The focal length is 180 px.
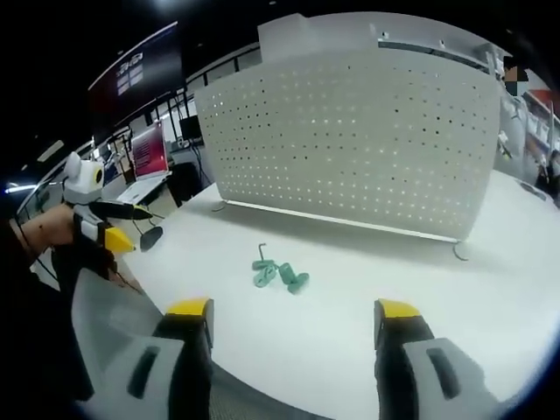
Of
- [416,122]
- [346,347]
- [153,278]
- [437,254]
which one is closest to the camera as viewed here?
[346,347]

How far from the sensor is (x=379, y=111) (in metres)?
0.255

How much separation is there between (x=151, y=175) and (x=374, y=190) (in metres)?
0.906

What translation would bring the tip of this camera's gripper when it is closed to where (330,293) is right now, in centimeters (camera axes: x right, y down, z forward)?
(5.2, 7.4, 15.4)

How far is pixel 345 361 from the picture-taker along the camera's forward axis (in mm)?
182

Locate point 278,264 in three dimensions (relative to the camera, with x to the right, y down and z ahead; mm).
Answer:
(-25, 96, 350)

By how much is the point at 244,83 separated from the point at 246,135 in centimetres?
12.8

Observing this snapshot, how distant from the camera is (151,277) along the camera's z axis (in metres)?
0.340

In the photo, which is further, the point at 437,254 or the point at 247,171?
the point at 247,171

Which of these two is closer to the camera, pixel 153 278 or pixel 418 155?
pixel 418 155

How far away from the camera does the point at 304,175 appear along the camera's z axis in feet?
1.315

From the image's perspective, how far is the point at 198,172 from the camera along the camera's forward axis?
8.174 ft

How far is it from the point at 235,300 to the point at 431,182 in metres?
0.421

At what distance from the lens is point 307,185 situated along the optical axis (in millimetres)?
413

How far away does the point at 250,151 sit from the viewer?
427 millimetres

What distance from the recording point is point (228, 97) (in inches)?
14.18

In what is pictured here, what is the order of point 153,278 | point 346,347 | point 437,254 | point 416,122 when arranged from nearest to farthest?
1. point 346,347
2. point 416,122
3. point 437,254
4. point 153,278

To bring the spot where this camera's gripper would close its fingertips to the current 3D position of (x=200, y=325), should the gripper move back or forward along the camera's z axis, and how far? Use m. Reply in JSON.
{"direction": "back", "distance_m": 0.055}

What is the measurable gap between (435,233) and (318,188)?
0.292 m

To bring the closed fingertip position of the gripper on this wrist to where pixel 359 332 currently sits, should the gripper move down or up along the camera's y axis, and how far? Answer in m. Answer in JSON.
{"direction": "down", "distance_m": 0.114}

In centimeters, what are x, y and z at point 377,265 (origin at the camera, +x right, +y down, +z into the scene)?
(16.0, 9.4, 31.0)

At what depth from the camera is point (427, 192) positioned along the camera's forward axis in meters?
0.289

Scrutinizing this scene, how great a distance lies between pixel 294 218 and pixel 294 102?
27.4 cm

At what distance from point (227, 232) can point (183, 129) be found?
2.751 m

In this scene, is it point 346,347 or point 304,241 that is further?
point 304,241

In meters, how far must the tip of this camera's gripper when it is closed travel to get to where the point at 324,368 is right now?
0.158

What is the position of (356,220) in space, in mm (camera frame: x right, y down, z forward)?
(148, 13, 406)
